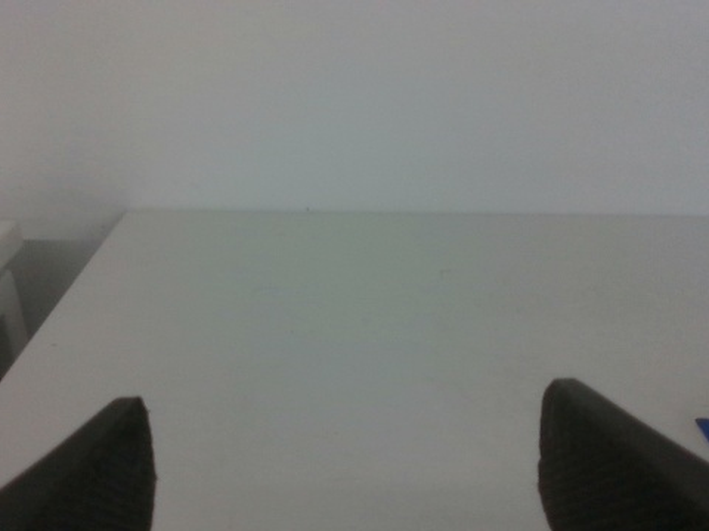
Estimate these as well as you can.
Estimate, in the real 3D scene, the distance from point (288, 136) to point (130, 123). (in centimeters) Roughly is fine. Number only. 15
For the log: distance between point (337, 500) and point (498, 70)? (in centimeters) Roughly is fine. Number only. 41
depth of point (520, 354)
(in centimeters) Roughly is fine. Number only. 46
